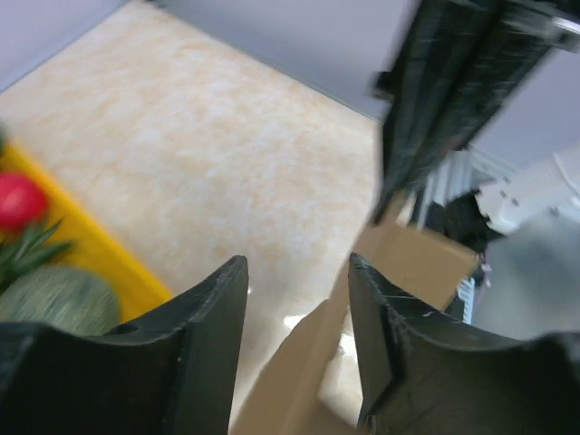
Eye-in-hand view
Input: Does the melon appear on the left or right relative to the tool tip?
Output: Left.
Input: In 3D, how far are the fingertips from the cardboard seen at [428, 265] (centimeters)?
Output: ~5.9 cm.
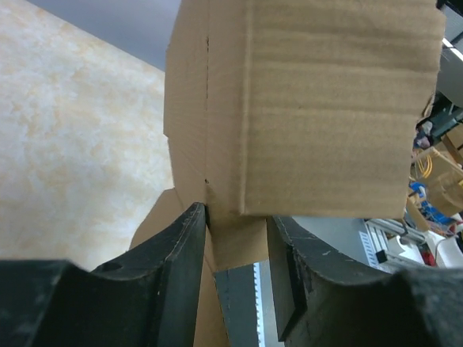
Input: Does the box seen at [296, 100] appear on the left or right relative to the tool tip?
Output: Right.
